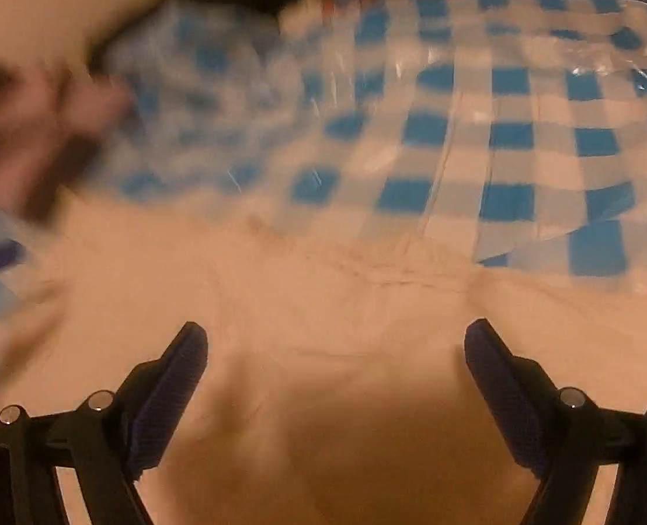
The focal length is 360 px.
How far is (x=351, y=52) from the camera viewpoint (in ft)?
1.70

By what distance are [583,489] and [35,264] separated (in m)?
0.67

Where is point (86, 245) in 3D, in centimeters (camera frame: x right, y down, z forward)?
(-36.5, -1.7, 46.3)

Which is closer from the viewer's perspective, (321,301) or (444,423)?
(444,423)

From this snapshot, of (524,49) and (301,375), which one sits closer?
(301,375)

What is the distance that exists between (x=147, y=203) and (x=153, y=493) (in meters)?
0.41

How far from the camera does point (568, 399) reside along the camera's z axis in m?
0.07

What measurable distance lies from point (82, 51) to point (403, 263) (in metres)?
0.95

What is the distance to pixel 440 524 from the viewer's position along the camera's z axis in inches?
7.08

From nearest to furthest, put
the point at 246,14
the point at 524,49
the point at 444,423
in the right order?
the point at 444,423 → the point at 524,49 → the point at 246,14

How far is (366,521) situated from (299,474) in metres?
0.06

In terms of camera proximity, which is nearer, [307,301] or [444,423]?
[444,423]

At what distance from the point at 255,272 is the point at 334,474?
8.11 inches

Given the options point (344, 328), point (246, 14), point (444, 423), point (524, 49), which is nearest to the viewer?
point (444, 423)

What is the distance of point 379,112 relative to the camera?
47.5 cm

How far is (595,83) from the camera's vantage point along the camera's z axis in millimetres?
357

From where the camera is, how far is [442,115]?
437 mm

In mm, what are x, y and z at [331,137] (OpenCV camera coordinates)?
(10, -172, 474)

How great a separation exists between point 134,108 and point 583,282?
0.73m

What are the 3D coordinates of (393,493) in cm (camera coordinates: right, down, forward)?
(4.5, 15.8, 20.3)

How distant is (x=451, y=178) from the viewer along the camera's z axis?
380 millimetres

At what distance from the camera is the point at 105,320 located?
37.1 centimetres

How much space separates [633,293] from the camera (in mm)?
219
